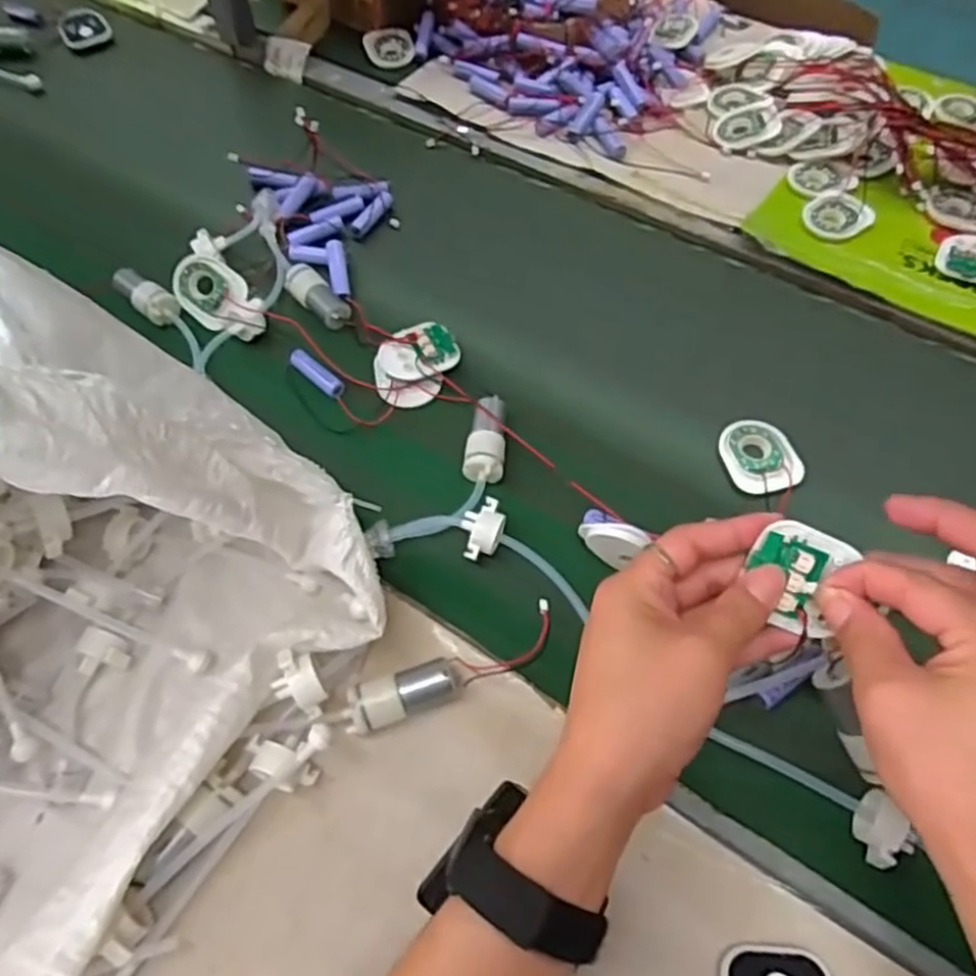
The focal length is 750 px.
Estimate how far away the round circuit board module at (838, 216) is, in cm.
63.2
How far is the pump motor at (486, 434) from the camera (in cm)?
52.0
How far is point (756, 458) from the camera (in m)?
0.506
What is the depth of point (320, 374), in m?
0.560
